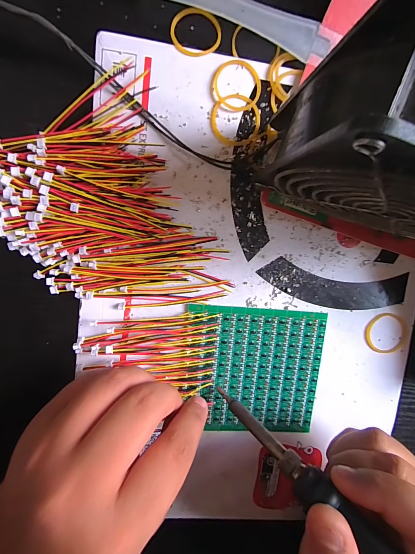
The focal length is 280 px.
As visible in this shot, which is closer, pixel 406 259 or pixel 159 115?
pixel 159 115

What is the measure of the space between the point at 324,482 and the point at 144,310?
0.141m

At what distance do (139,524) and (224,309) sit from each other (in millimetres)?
119

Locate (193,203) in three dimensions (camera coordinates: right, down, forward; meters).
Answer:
(-0.009, -0.049, 0.182)

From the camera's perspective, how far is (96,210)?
0.166 m

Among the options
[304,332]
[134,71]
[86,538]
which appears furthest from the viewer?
[304,332]

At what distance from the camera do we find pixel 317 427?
0.693ft

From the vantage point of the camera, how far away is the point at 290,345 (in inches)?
7.89

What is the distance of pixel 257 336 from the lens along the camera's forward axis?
0.648 ft

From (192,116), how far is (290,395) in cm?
20.5

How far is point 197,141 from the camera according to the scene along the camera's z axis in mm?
177

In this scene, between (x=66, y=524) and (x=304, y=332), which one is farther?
(x=304, y=332)

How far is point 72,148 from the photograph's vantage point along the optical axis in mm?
165

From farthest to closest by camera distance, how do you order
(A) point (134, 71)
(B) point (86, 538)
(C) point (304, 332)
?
1. (C) point (304, 332)
2. (A) point (134, 71)
3. (B) point (86, 538)

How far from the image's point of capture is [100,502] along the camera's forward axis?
113 mm

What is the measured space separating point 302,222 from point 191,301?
0.095 m

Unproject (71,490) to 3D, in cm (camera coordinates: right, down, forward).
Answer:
(-5.5, 8.7, 11.2)

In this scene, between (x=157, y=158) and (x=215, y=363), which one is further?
(x=215, y=363)

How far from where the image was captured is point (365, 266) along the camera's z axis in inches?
7.91

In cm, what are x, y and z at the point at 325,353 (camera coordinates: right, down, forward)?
(8.7, 5.6, 20.4)

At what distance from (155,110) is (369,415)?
0.267m

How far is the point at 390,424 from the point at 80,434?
0.741 feet

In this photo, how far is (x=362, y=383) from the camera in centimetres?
21.2
